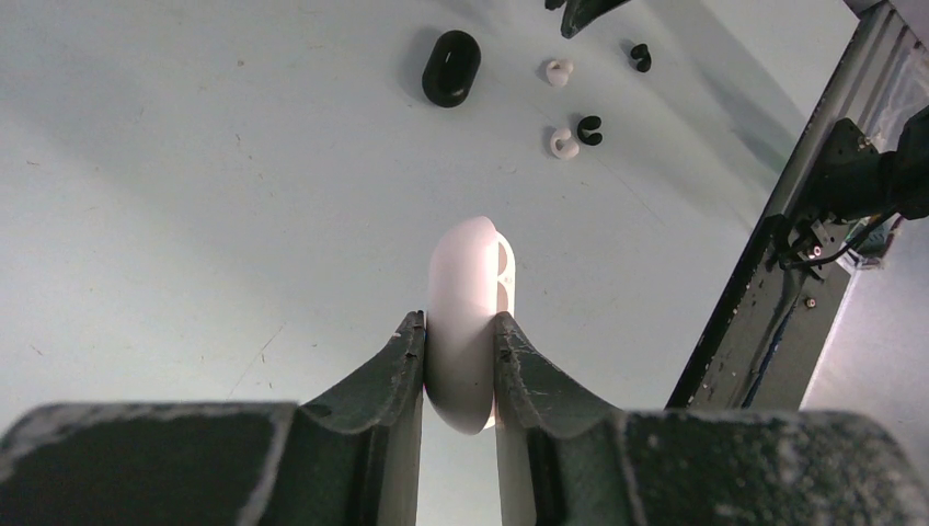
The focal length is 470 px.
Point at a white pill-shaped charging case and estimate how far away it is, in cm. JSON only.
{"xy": [472, 265], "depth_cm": 13.7}
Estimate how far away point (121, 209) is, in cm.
30.6
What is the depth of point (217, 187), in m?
0.33
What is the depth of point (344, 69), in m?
0.37
